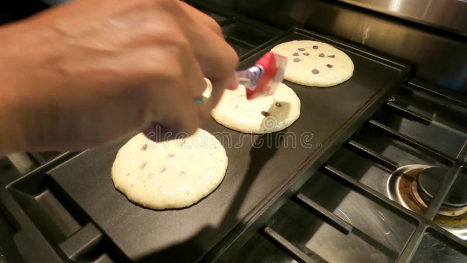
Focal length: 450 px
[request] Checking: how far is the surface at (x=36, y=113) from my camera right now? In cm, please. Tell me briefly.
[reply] About 26.2 centimetres from the camera.
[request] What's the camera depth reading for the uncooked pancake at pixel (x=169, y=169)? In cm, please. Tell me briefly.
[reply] Approximately 42.9 centimetres.
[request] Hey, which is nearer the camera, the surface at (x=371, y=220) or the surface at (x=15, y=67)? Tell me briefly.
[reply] I'd say the surface at (x=15, y=67).
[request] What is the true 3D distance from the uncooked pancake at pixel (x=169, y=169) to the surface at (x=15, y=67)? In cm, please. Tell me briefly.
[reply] Estimated: 19.7 centimetres.
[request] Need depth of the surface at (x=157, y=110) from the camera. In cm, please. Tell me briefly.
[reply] It's 29.4 centimetres away.
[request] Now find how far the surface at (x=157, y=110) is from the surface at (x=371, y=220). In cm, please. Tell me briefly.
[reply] 24.3 centimetres
